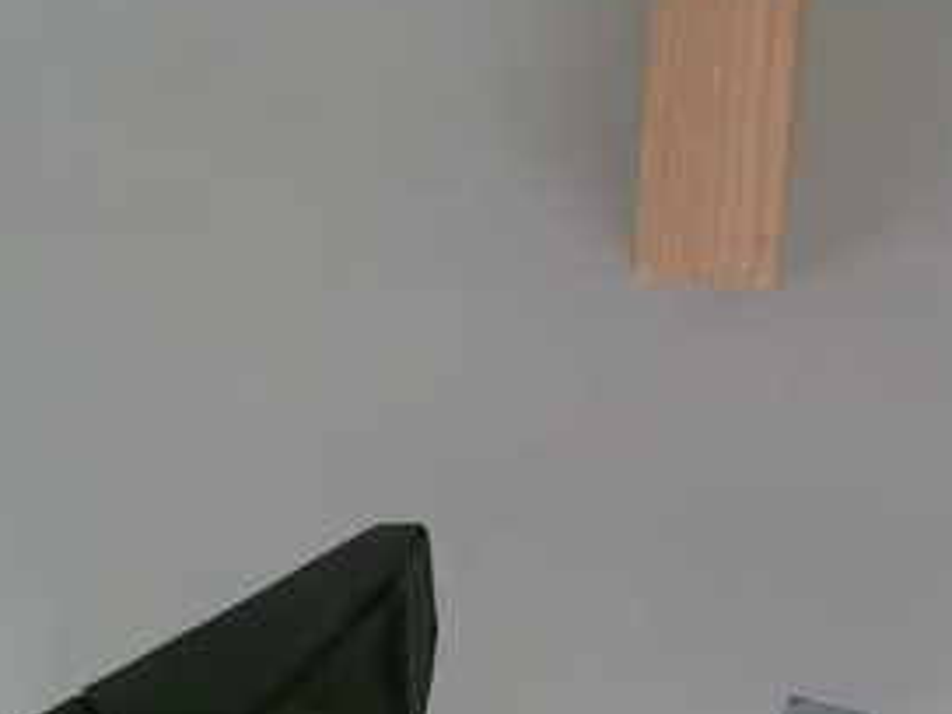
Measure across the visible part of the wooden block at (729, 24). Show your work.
Physical span ≈ 3.5 cm
Endpoints: (653, 18), (800, 31)
Span in the image = √((800 - 653)² + (31 - 18)²) = 148 px
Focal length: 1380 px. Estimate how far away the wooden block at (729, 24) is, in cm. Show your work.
Distance from the camera = focal length · physical span / span in the image = 1380 · 3.5 / 148 = 32.6 cm
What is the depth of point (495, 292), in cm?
39.1
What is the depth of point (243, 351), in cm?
39.7
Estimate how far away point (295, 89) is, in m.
0.392
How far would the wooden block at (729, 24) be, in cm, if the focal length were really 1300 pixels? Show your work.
Distance from the camera = focal length · physical span / span in the image = 1300 · 3.5 / 148 = 30.7 cm
